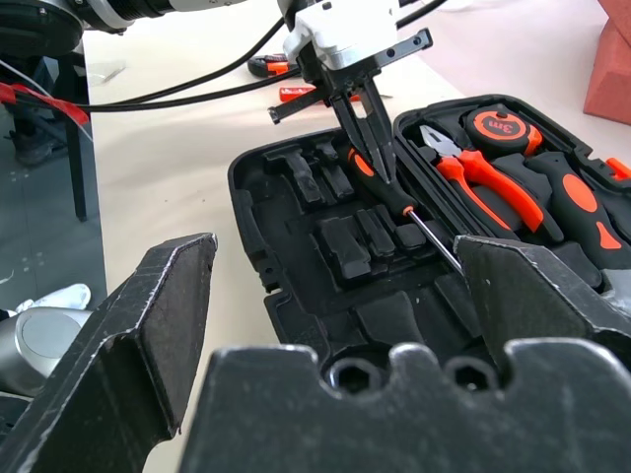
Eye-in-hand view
Say the depth of the spot at (236, 186). [millimeters] Digits only. 295
i need the depth for the spot at (151, 124)
[millimeters] Digits only. 390
Measure the straight-line distance from the spot at (397, 122) to the spot at (312, 221). [millimeters] Digits only. 125
Estimate the distance from the camera to the spot at (562, 205). [millimeters] Digits only. 282
is the spot at (602, 39) nearer to camera compared to the spot at (397, 122)
Write 1 for yes and 0 for no. 0
How far away does the spot at (312, 221) sit from the point where this was shot, in millimeters? Digits only. 296
I want to know how far the spot at (562, 205) is from the spot at (236, 186). [millimeters] Digits only. 238
What's the camera's distance to the spot at (350, 199), in millimeters? Digits only. 307
